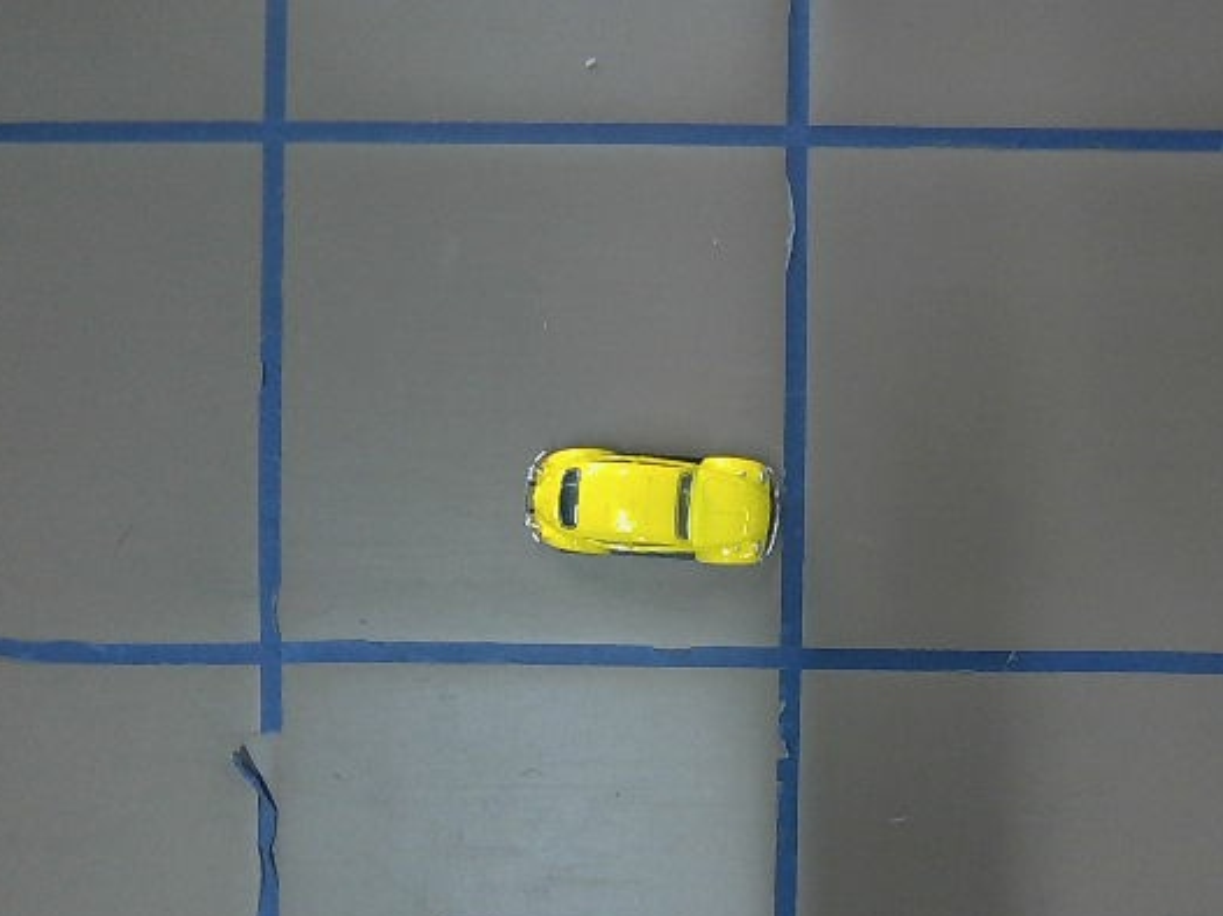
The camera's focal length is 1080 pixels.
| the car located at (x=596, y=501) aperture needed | 4.3 cm |
